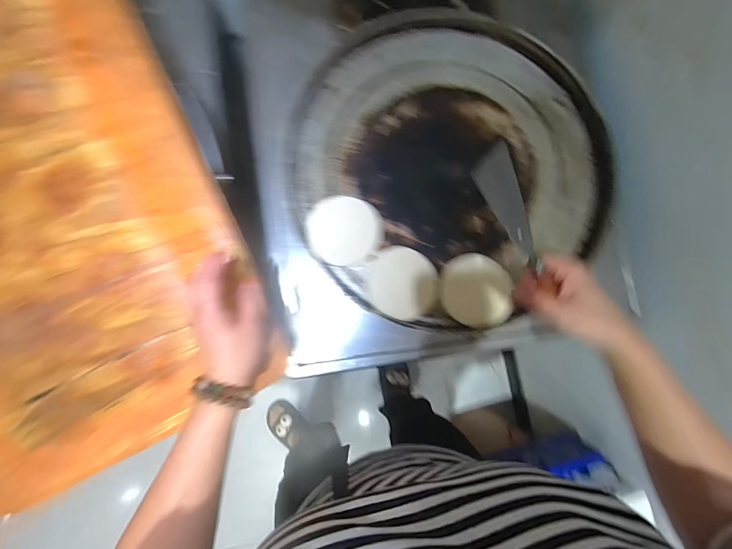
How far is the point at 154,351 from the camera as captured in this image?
473 mm

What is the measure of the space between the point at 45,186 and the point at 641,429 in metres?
0.743

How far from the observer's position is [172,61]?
59.2 cm

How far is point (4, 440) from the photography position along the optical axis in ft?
1.459

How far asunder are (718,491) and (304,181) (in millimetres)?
594

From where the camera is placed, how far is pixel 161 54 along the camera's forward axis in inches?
23.03

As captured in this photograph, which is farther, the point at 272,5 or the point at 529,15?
the point at 529,15

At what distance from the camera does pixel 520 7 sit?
805 millimetres

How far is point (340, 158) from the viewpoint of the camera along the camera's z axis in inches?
23.36

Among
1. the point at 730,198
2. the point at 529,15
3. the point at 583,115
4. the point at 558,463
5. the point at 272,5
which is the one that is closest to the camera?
the point at 730,198

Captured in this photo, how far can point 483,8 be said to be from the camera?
0.674 meters

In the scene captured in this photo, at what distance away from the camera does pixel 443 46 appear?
2.088 ft

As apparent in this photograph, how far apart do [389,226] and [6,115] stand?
0.531 meters

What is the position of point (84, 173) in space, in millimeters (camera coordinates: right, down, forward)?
(-369, -132, 457)

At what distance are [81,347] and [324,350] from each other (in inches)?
13.12

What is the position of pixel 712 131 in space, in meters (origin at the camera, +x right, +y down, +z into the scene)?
(0.451, -0.187, 0.462)

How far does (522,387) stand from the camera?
4.380ft

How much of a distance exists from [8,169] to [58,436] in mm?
347

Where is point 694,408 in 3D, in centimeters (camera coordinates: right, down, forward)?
(29.5, 12.1, 32.4)

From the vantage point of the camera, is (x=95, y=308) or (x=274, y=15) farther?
(x=274, y=15)

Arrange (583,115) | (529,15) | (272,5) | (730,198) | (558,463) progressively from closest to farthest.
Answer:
(730,198), (583,115), (272,5), (529,15), (558,463)

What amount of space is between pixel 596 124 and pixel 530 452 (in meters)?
0.761

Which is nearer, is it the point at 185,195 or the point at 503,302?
the point at 185,195
